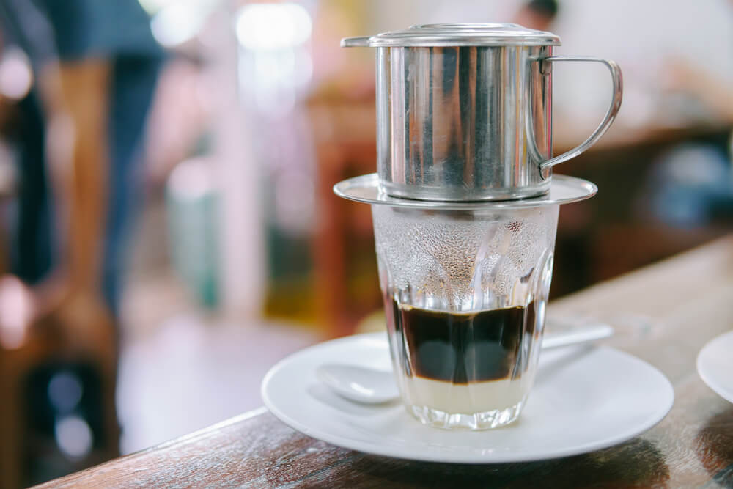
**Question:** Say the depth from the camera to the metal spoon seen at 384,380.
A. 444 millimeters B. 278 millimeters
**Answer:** A

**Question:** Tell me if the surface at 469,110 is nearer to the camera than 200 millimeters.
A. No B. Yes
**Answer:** A

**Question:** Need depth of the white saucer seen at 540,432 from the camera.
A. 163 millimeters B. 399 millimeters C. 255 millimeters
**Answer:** B

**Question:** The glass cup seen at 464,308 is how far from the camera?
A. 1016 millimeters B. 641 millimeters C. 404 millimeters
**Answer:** C

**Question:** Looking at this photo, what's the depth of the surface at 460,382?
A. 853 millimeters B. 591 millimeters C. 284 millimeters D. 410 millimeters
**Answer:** D

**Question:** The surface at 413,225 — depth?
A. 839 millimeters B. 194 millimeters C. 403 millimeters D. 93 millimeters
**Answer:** C

